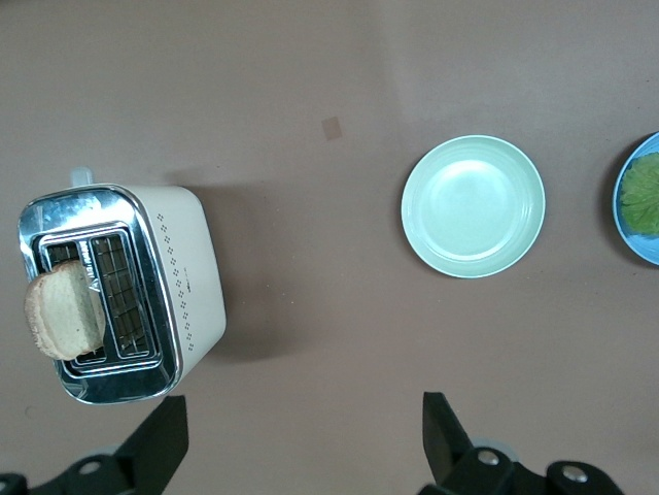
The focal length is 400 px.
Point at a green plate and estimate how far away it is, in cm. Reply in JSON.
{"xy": [473, 206], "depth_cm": 57.1}
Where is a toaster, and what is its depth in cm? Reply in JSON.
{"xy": [124, 289], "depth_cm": 44.6}
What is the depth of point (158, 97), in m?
0.578
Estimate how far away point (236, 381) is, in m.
0.640
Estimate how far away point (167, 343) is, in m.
0.445
